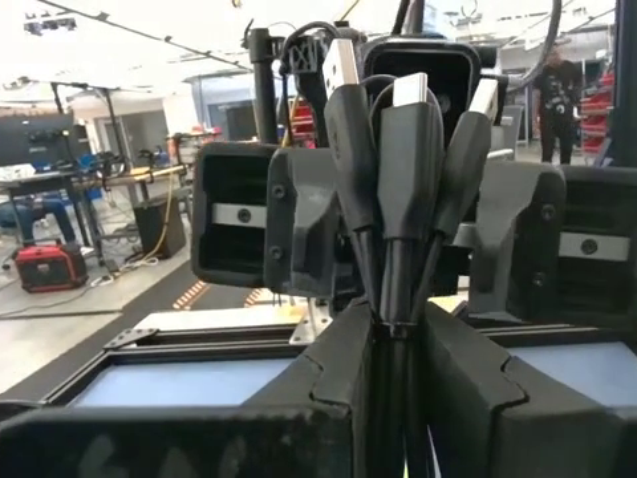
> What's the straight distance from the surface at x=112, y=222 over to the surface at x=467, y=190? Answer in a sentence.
The estimated distance from the surface at x=467, y=190 to the surface at x=112, y=222 is 499 centimetres.
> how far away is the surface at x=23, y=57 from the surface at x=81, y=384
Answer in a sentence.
Between the surface at x=81, y=384 and the surface at x=23, y=57, the distance is 548 centimetres.
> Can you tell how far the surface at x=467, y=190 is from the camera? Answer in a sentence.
The camera sees the surface at x=467, y=190 at a depth of 10 centimetres.
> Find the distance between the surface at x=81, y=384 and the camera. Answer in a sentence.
The camera depth at the surface at x=81, y=384 is 62 centimetres.
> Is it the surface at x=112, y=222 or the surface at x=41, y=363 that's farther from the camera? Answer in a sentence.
Between the surface at x=112, y=222 and the surface at x=41, y=363, the greater distance from the camera belongs to the surface at x=112, y=222.
